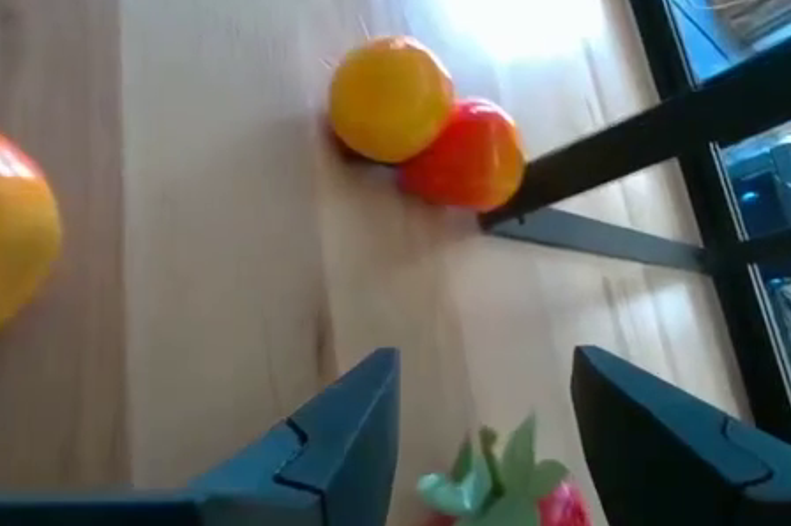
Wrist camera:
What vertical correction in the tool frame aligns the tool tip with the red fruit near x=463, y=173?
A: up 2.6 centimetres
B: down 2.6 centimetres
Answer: A
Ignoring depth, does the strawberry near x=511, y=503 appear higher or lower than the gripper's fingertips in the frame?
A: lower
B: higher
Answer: A
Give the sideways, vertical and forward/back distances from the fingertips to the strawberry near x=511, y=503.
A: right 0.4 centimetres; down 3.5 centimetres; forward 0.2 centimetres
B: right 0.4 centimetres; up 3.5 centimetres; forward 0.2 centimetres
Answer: A
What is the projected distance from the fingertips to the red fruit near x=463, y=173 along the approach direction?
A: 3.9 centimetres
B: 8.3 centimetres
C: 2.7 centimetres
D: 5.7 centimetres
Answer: D
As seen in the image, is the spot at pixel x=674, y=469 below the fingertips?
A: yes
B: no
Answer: A
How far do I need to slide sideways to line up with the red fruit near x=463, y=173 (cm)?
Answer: Left 0.5 centimetres.
